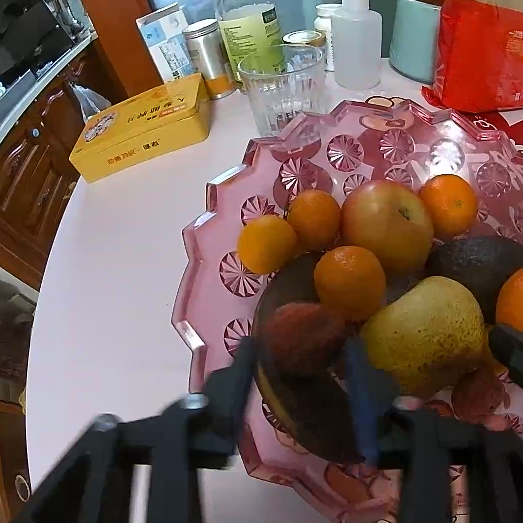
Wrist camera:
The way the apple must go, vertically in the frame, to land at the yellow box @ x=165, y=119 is up.
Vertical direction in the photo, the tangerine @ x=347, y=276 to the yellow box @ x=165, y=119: up.
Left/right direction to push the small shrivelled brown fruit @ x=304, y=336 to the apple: right.
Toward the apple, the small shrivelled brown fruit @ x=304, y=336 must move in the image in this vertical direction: up.
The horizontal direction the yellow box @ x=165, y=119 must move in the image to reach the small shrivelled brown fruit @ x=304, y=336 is right.
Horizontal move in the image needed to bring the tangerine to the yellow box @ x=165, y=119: left.
